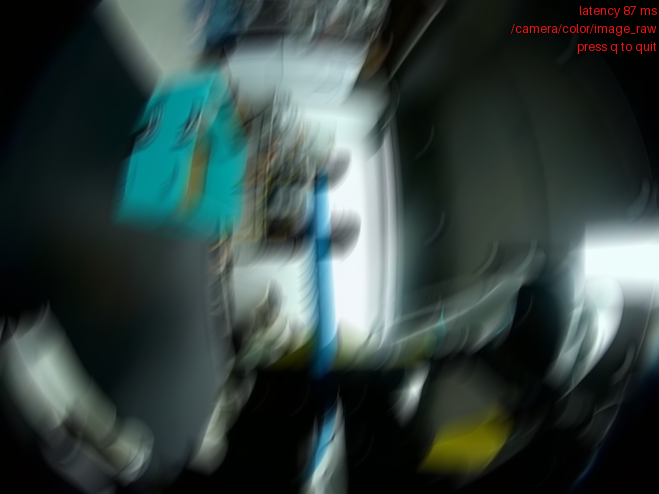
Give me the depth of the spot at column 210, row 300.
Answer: Around 0.79 meters
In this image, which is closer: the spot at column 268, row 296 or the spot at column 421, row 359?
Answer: The spot at column 421, row 359
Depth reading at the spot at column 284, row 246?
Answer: Around 2.67 meters
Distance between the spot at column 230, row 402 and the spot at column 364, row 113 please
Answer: Around 5.14 meters
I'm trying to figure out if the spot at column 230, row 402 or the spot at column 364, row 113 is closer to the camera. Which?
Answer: The spot at column 230, row 402
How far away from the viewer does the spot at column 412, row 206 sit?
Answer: Around 3.16 meters
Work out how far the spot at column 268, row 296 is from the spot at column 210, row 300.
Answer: Around 2.12 meters
